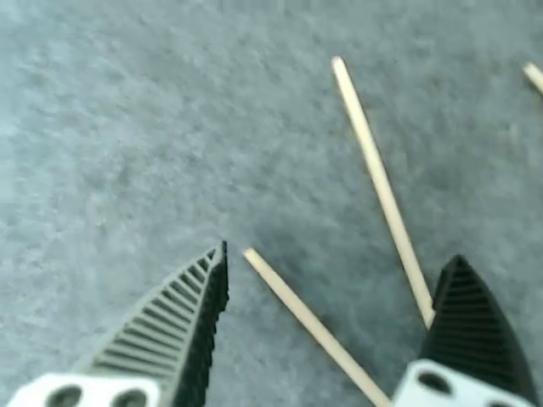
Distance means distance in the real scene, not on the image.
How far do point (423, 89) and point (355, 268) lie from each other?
2.95 inches

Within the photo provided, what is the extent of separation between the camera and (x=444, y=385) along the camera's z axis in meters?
0.066

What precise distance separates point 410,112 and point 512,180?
1.90 inches

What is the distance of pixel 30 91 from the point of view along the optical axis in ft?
0.486

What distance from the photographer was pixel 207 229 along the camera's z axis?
0.491ft

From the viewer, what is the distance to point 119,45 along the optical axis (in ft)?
0.488

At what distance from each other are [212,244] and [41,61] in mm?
97

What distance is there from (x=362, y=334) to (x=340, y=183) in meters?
0.060

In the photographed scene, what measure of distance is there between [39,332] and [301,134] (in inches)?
5.01

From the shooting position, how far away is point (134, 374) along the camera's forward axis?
80 millimetres

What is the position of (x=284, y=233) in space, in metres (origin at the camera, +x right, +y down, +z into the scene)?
(0.005, 0.012, 0.150)

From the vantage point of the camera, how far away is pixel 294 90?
0.150 metres

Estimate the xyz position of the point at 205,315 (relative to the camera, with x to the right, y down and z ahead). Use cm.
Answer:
(-1.7, 2.8, 9.8)

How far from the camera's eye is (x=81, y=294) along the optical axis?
149 millimetres

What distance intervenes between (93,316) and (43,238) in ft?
0.117

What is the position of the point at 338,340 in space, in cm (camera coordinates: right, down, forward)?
(2.6, 5.3, 15.2)

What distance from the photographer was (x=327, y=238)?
15.1 centimetres

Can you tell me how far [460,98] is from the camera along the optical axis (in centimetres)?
15.3
